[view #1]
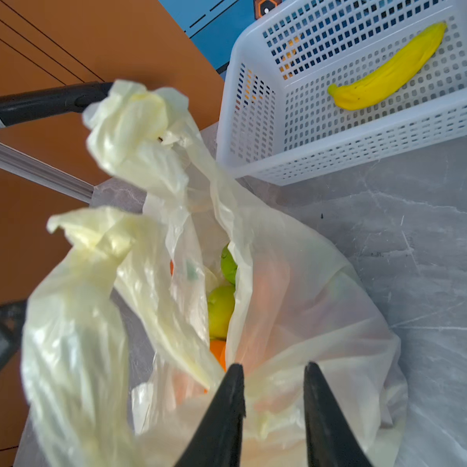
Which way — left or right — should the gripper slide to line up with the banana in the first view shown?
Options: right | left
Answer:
right
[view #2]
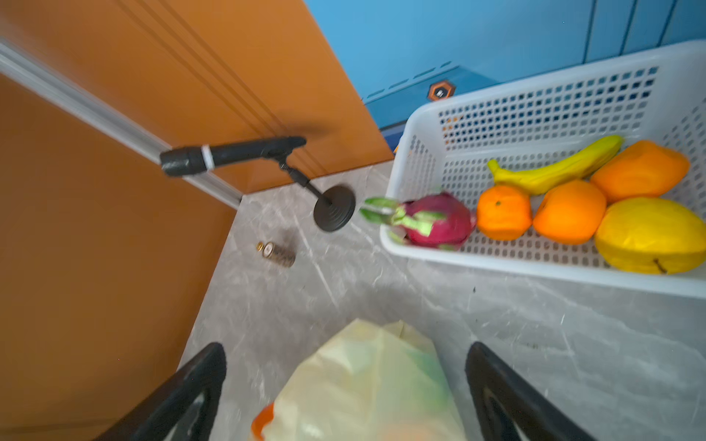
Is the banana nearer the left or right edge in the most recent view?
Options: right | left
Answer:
right
